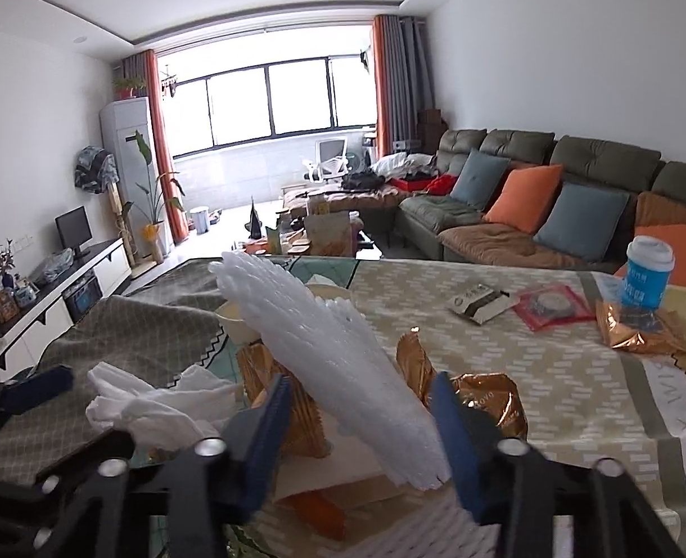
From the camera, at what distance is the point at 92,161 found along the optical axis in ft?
7.710

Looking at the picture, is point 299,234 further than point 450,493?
Yes

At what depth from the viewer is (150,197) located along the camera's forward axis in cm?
294.8

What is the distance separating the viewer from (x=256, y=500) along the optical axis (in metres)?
0.066

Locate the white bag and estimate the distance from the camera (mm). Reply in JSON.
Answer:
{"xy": [151, 401], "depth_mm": 149}

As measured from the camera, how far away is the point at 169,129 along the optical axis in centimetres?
401.1

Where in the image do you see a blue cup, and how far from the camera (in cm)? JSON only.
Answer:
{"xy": [646, 271], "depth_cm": 24.7}

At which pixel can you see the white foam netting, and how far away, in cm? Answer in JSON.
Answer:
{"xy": [331, 356], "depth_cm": 11.8}

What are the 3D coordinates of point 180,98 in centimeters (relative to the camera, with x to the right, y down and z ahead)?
(-236.4, -261.6, 409.6)

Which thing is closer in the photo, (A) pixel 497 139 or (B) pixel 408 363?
(B) pixel 408 363

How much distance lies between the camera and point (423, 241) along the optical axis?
201.2 cm

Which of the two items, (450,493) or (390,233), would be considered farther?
(390,233)

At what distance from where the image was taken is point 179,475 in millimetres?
63

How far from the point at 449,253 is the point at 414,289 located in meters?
1.359

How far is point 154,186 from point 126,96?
1.064 m

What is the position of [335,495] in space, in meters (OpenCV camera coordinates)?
(-0.005, 0.108, 0.149)

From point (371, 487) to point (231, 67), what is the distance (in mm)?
5321

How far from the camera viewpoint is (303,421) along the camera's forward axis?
14.2cm

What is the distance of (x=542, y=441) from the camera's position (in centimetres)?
16.9

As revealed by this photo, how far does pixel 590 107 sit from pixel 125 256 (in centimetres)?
355.8
